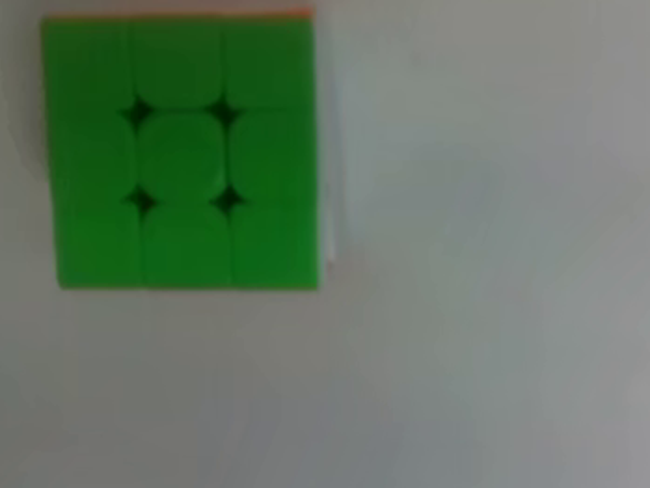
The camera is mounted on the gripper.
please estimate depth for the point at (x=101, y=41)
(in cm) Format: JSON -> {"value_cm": 23.6}
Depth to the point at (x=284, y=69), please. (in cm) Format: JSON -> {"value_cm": 23.3}
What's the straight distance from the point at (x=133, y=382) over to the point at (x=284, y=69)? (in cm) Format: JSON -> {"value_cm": 11.0}
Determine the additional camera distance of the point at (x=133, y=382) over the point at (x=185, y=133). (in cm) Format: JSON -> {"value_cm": 6.7}
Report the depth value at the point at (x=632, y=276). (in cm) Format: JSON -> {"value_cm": 28.9}
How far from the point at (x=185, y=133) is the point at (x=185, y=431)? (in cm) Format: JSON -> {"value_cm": 10.0}
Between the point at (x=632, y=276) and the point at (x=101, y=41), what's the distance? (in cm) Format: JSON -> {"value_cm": 14.3}
